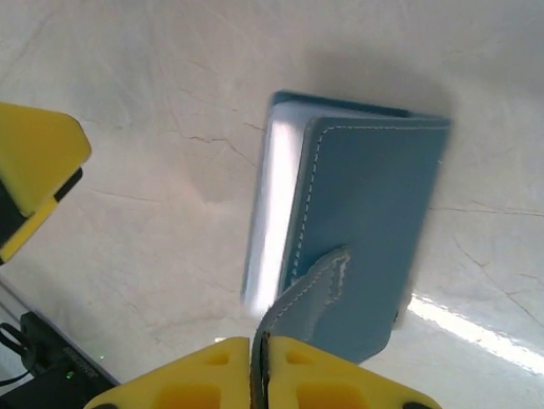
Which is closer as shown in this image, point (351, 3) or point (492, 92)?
point (492, 92)

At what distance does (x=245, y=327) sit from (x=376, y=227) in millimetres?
134

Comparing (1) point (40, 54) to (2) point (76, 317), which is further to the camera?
(2) point (76, 317)

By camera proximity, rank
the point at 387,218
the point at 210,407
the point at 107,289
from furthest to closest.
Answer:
the point at 107,289
the point at 387,218
the point at 210,407

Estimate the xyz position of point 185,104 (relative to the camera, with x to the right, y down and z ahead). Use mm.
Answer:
(-52, -59, 244)

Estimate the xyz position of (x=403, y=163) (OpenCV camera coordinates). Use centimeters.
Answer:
(4.7, -1.5, 15.1)

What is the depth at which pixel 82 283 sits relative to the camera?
35.0 cm

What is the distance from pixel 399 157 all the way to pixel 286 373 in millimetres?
98

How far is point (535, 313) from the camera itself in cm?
16.7

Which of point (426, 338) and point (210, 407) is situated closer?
point (210, 407)

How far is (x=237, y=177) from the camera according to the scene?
0.768ft

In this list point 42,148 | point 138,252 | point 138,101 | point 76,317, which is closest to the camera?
point 42,148

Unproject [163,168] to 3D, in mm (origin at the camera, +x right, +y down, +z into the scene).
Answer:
(-70, -24, 265)

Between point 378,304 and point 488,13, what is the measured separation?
11.8cm

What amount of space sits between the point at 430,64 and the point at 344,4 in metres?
0.05

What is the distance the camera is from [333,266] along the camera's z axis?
0.442 ft

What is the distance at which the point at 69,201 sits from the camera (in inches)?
13.21

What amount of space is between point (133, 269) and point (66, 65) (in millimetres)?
161

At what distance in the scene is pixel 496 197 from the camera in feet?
0.55

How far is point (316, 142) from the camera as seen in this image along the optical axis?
11.6 cm

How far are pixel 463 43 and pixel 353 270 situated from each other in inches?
3.82

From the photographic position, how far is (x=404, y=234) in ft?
0.55

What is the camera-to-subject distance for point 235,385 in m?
0.07
